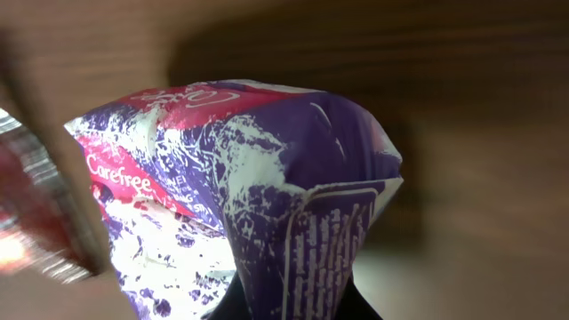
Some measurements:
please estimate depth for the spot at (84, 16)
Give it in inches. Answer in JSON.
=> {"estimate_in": 6.0}
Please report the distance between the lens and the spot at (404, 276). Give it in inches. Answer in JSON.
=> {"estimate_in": 5.7}
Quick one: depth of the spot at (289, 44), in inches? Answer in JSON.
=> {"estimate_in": 4.9}
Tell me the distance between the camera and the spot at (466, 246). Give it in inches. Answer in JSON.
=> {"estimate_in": 5.1}
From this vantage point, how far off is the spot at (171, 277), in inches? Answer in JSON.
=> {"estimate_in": 5.1}
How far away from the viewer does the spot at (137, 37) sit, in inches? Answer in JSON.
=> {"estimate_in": 5.8}
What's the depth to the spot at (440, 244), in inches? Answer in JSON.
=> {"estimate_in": 5.2}
